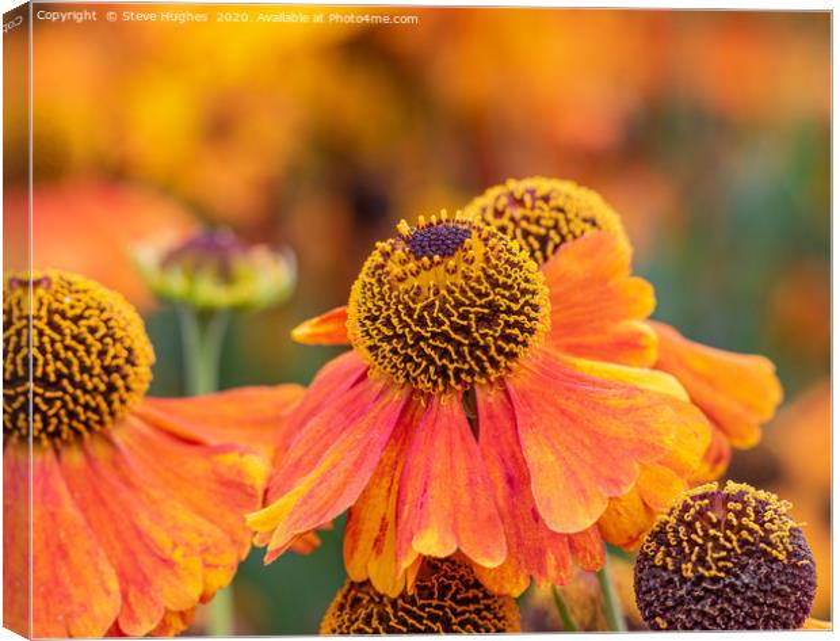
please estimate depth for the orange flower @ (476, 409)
About 212 mm.
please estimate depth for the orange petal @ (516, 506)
About 206 mm.
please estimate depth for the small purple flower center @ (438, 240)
About 212 mm.
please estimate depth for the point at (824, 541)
About 245 mm.
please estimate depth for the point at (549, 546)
About 204 mm.
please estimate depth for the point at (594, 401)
About 212 mm.
